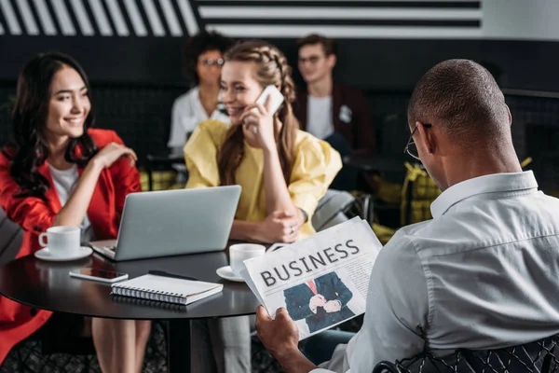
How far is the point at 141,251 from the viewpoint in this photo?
90.3 inches

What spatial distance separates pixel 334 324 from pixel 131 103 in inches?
209

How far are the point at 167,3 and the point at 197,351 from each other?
4.89 metres

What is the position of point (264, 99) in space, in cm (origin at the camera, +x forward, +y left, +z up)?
(290, 6, 32)

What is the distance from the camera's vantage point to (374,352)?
1378 mm

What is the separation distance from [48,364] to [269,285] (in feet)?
6.75

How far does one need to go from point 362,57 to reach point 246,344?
15.9ft

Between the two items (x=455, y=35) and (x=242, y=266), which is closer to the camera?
(x=242, y=266)

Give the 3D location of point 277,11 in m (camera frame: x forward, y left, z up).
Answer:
(6.91, 0.02, 1.51)

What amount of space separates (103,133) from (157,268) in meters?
1.05

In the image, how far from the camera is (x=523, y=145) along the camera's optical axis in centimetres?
605

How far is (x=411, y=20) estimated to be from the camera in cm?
691

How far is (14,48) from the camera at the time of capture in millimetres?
6855

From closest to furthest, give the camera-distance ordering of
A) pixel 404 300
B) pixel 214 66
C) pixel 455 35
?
pixel 404 300 → pixel 214 66 → pixel 455 35

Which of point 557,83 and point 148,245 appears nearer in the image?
point 148,245

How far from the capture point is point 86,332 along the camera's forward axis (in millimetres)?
2611

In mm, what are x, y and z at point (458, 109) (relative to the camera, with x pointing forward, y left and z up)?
(1420, -319, 137)

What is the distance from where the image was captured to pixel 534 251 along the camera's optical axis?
1.40 metres

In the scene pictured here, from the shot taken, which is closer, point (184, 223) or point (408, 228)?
point (408, 228)

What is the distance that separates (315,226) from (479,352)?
171 centimetres

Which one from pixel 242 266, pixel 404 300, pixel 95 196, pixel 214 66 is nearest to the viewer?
pixel 404 300

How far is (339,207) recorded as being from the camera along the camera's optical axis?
9.94ft

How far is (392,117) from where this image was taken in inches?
263
